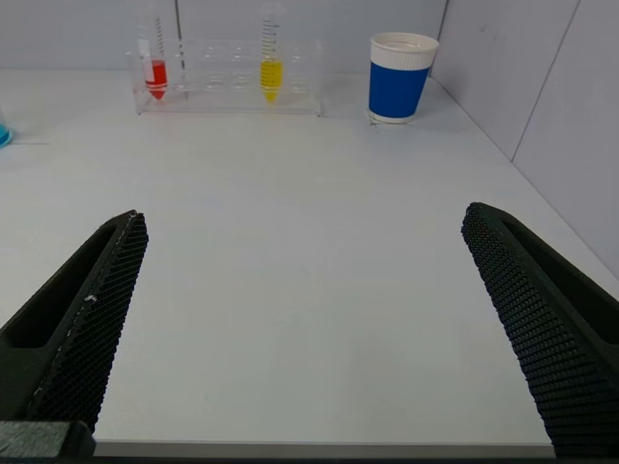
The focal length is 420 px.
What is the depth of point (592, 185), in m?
0.341
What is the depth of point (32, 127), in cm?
50.5
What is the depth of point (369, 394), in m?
0.235
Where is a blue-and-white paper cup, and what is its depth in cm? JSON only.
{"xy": [402, 55], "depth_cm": 46.3}
